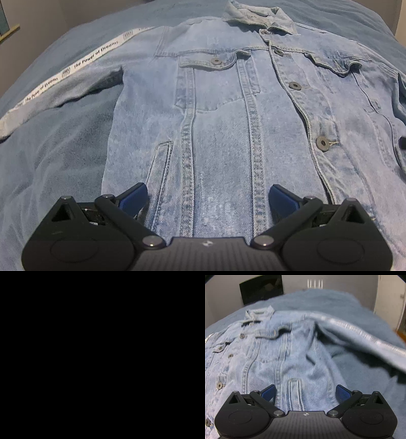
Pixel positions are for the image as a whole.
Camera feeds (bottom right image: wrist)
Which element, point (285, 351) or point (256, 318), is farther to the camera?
point (256, 318)

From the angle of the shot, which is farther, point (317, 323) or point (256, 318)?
point (256, 318)

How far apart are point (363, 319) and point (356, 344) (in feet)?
0.787

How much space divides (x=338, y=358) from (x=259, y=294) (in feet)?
5.854

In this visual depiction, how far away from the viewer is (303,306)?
479 millimetres

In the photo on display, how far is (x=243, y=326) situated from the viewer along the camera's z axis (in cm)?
36.1

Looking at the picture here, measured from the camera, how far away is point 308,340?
251mm

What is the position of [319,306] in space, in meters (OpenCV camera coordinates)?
(0.088, -0.313, 0.449)

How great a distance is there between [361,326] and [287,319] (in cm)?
29.4

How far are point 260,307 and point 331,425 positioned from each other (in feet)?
2.495

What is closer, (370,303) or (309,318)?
(309,318)

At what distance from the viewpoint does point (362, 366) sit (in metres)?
0.194

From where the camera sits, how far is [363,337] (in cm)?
18.7

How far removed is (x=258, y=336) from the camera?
0.289 m

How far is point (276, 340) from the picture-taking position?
0.278 meters

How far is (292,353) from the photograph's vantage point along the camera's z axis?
0.229 meters

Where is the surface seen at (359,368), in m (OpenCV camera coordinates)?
(0.135, 0.017, 0.191)
